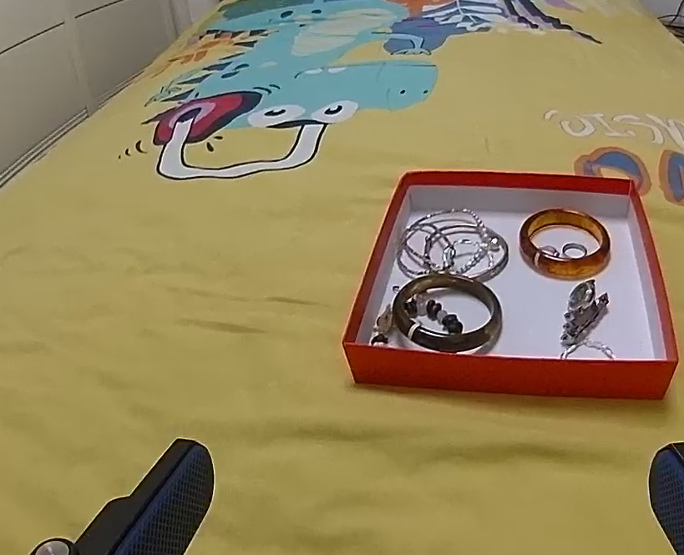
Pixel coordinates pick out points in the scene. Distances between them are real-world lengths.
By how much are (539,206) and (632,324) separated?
14.7cm

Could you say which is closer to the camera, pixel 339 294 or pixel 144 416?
pixel 144 416

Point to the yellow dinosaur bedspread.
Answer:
(251, 394)

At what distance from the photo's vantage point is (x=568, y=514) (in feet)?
0.74

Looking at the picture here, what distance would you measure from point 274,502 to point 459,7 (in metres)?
1.30

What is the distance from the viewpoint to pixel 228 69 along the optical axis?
3.315ft

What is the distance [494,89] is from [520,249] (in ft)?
1.31

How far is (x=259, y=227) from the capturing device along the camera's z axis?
488 mm

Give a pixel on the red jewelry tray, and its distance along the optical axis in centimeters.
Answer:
[507,373], 28.3 centimeters

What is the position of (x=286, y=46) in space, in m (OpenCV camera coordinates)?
(-0.141, -0.525, 1.092)

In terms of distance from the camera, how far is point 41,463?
325mm

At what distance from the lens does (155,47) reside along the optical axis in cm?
184.6

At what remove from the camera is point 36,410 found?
36.7 centimetres

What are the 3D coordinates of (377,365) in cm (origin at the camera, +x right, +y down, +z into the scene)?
(2.1, 5.4, 31.2)

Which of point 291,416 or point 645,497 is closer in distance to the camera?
point 645,497

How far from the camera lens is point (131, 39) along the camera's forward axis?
167.0 cm

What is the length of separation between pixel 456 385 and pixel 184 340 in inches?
8.49

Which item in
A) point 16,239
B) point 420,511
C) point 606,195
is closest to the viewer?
point 420,511

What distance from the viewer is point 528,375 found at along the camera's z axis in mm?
281
